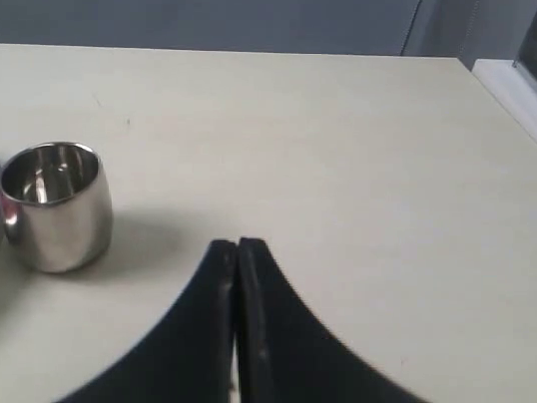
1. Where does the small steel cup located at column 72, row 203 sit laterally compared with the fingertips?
It comes to 4.2 in left.
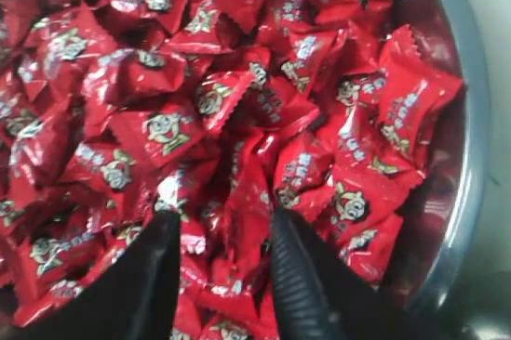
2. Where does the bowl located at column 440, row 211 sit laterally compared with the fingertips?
It comes to 2.8 in right.
